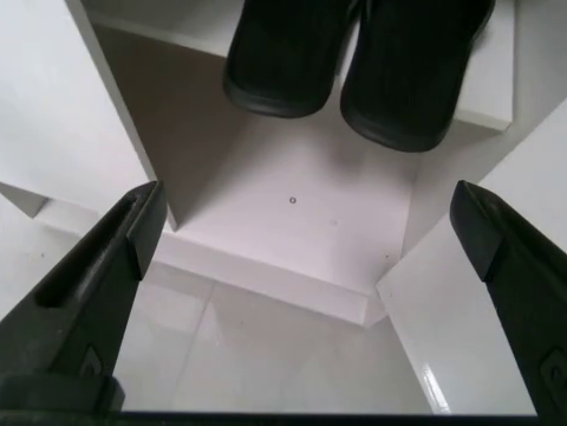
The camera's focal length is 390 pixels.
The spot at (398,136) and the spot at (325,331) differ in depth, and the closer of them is the spot at (398,136).
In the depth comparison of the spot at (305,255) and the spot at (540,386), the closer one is the spot at (540,386).
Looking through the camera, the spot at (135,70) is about 54.5 centimeters away.
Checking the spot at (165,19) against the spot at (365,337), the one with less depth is the spot at (165,19).
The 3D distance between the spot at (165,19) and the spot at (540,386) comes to 32.3 centimeters.
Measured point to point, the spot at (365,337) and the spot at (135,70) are 51.0 centimeters apart.
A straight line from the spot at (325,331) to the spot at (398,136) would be 39.0 centimeters long.
